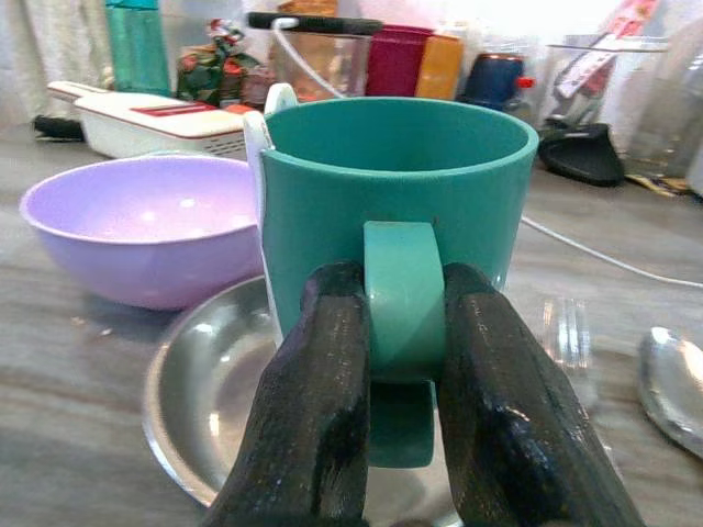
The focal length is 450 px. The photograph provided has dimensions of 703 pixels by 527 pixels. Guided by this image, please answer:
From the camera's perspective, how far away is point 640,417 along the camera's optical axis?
20.7 centimetres

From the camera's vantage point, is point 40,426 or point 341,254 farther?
point 40,426

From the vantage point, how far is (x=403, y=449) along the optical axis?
8.9 centimetres

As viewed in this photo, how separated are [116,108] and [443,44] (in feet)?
1.341

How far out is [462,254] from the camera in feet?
0.351

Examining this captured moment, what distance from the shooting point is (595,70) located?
22.37 inches

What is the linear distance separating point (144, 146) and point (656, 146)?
2.109 ft

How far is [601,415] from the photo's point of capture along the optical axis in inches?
8.12

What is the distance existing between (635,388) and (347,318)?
0.723ft

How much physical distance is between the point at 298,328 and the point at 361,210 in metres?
0.034

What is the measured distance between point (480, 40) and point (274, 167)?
0.609 meters

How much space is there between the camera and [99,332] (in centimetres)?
23.3

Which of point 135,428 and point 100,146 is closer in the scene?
point 135,428

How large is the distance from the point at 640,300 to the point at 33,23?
981mm

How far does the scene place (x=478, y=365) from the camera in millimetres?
62

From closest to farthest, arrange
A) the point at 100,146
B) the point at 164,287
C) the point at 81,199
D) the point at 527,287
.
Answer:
the point at 164,287
the point at 81,199
the point at 527,287
the point at 100,146

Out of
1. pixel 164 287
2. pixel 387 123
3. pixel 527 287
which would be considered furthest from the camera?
pixel 527 287

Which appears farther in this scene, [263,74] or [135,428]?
[263,74]

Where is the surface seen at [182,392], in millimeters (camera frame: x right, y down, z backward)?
(-70, 57, -183)

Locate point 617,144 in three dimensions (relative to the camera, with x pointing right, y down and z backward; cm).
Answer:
(35.5, -14.9, -58.9)

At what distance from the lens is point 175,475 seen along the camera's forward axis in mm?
135

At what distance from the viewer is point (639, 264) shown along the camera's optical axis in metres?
0.364

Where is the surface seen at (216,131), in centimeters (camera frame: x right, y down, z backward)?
(-13.1, -12.1, -43.0)
